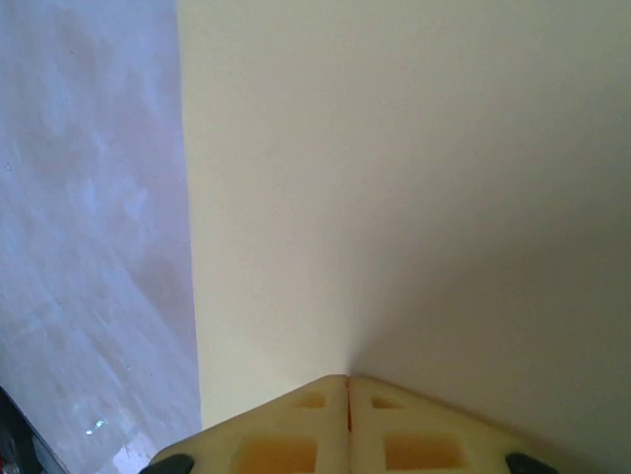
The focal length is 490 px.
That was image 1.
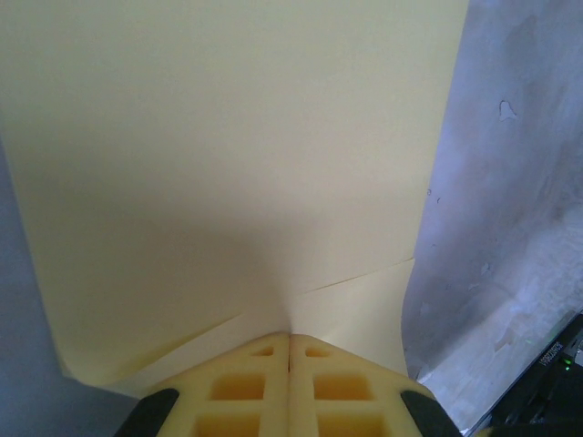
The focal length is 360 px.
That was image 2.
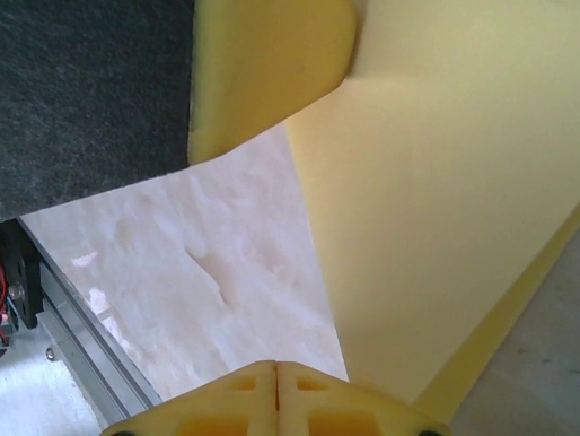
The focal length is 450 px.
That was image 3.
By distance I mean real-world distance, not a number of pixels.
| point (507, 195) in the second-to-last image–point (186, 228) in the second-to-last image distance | 6 inches |
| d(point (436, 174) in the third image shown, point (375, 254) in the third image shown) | 1 inch |
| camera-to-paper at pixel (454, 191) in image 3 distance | 3 inches |
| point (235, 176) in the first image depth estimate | 4 inches |
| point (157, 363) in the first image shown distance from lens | 6 inches |
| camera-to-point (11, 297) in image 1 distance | 10 inches |
